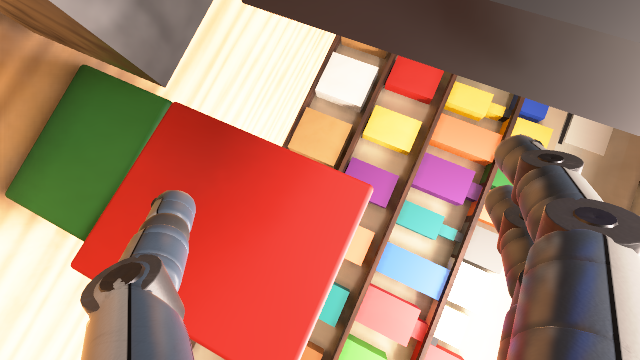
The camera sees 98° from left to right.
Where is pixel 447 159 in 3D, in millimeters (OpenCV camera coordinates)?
(991, -159, 2182)

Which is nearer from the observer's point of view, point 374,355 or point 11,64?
point 11,64

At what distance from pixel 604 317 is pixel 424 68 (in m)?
2.49

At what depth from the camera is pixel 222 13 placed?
467 millimetres

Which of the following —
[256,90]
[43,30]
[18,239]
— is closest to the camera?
[43,30]

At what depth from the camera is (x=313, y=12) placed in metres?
0.13

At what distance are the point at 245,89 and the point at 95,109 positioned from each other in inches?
14.33

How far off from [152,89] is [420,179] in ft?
6.33

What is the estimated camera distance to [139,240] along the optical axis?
0.09 metres

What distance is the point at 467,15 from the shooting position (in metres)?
0.09

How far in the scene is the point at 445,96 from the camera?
2115mm

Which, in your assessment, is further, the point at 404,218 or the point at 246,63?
the point at 404,218

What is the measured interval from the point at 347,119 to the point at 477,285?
5.063 ft

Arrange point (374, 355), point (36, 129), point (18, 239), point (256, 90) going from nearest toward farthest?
point (36, 129) < point (18, 239) < point (256, 90) < point (374, 355)

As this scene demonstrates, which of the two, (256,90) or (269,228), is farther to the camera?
(256,90)

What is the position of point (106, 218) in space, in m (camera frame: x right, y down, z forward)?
(-0.195, 0.035, 0.257)

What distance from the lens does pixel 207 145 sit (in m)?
0.27

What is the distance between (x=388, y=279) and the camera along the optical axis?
6.833ft

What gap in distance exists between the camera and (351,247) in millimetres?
2054

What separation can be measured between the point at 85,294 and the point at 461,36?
0.14 meters

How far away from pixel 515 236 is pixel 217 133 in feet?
0.82

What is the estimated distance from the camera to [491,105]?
83.59 inches

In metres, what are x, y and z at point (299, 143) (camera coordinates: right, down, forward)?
(-0.162, -0.288, 2.214)
